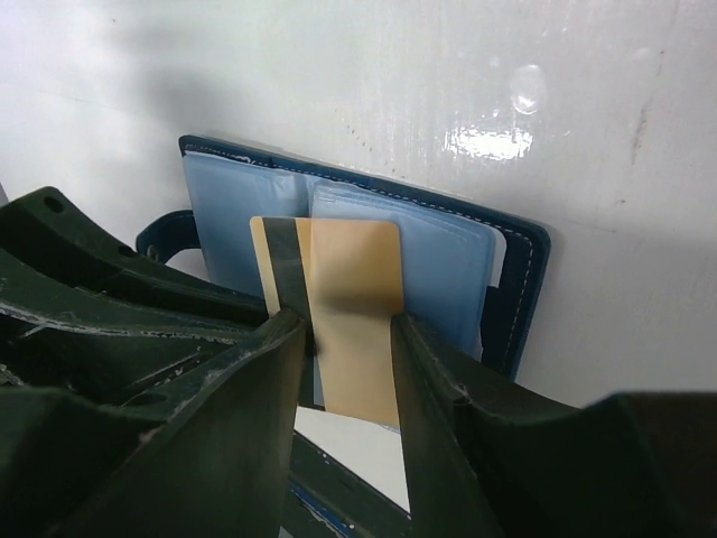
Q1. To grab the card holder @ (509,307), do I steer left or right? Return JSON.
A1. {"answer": "right"}

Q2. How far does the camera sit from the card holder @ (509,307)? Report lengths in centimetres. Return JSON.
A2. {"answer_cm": 12}

